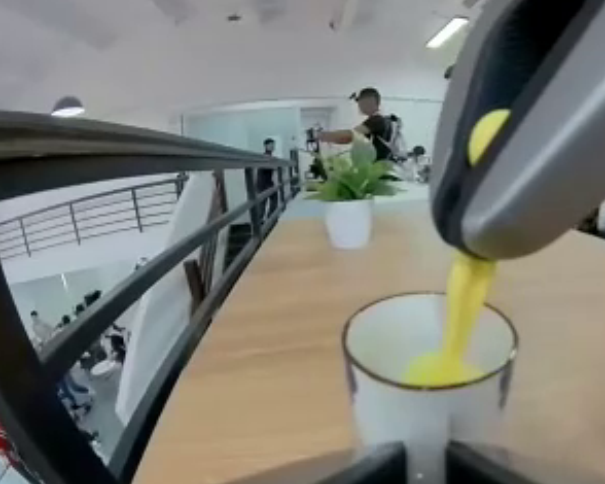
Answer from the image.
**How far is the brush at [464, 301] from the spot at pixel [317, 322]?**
about 27.8 cm

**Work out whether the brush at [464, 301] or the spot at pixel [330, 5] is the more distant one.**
the spot at pixel [330, 5]

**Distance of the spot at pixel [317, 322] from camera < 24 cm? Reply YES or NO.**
NO

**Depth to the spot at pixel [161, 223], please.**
about 619.7 cm

